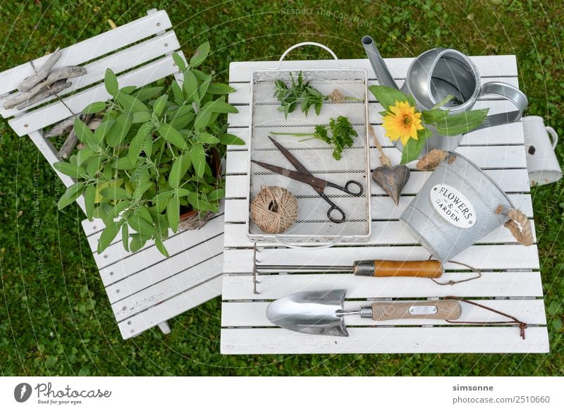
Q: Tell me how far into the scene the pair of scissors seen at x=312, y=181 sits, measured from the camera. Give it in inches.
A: 45.0 in.
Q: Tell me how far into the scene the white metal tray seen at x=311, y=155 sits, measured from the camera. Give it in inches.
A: 45.9 in.
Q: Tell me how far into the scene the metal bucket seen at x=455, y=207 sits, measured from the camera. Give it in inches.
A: 39.8 in.
